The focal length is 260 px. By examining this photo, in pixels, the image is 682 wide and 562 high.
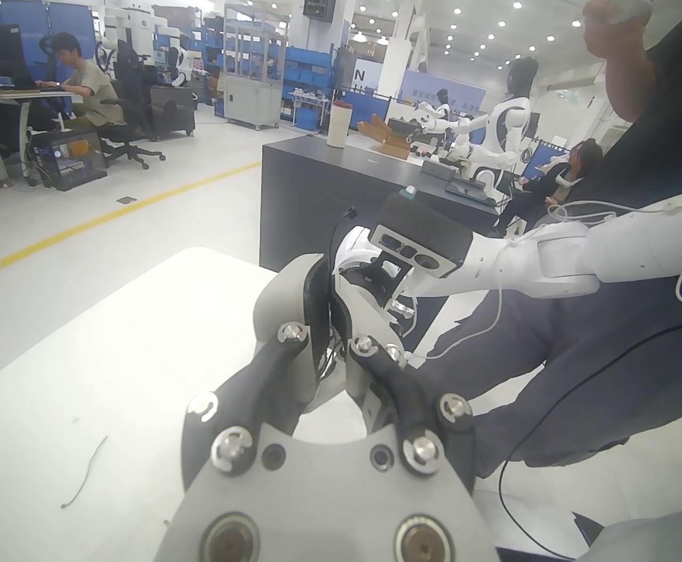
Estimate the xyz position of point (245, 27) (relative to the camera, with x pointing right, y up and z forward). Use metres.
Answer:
(-1.639, 4.809, 4.533)

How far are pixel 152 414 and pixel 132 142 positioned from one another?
4.048m

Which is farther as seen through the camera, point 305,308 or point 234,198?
point 234,198

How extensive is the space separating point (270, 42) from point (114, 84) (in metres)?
3.708

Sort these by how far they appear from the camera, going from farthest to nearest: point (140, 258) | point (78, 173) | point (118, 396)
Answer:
1. point (78, 173)
2. point (140, 258)
3. point (118, 396)

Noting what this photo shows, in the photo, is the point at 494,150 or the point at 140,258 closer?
the point at 140,258

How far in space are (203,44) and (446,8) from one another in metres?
5.149

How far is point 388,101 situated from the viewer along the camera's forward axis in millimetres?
5422

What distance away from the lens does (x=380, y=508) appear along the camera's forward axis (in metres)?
0.051

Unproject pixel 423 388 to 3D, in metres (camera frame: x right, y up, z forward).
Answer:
(0.028, -0.033, 0.077)

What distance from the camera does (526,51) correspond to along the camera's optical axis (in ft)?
16.190

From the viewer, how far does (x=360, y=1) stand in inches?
202.98

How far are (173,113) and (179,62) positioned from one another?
100.9 centimetres

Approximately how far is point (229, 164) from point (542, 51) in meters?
6.942

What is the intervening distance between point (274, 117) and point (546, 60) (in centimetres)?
607.6

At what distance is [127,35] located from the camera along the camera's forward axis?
108.41 inches

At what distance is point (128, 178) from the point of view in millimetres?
2429

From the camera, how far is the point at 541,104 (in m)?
5.497

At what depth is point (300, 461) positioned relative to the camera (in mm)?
58

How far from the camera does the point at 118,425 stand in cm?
35.7

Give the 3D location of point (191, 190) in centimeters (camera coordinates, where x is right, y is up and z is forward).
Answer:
(-138.9, 89.1, 247.9)

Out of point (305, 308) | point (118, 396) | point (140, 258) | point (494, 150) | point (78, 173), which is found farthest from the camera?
point (78, 173)

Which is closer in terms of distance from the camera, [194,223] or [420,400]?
[420,400]
